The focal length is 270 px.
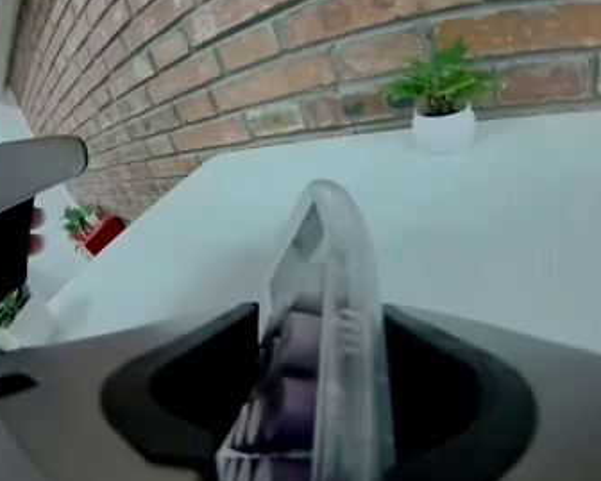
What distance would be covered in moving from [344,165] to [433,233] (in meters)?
0.15

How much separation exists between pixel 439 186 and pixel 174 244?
0.28 meters

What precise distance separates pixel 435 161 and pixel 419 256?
0.384ft

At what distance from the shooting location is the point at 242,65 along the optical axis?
33.3 cm

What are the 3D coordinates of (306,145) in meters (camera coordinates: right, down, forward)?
(0.008, -0.135, 0.369)

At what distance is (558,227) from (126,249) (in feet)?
1.43

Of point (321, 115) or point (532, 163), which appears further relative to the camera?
point (321, 115)

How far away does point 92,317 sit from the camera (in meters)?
0.24

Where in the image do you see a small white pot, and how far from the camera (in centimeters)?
(444, 129), 20.7 centimeters

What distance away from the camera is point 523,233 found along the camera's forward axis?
144mm

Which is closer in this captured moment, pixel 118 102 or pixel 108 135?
pixel 118 102

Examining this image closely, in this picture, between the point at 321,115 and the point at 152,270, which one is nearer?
the point at 152,270

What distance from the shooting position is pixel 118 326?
225mm

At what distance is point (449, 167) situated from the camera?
21.8 cm

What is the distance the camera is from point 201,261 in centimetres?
25.4

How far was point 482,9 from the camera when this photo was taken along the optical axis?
0.17 m

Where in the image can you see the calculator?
(313,328)

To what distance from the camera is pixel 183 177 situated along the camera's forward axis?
61.9 cm

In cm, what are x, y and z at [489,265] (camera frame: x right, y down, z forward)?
(11.1, 2.0, 14.3)
